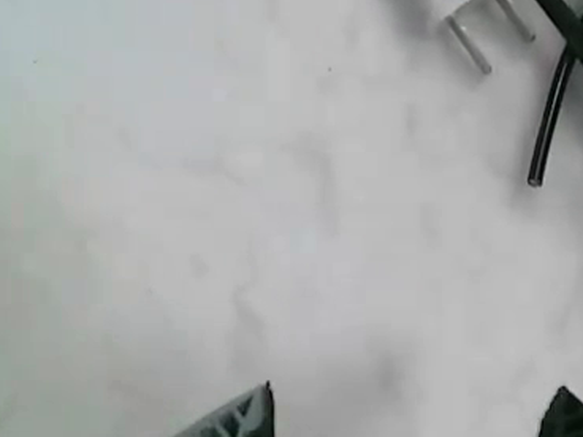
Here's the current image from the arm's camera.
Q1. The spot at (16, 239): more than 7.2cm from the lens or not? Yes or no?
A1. Yes

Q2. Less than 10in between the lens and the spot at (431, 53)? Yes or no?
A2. Yes

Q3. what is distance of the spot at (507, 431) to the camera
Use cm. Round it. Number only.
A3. 15

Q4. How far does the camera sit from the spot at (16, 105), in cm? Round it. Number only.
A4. 19

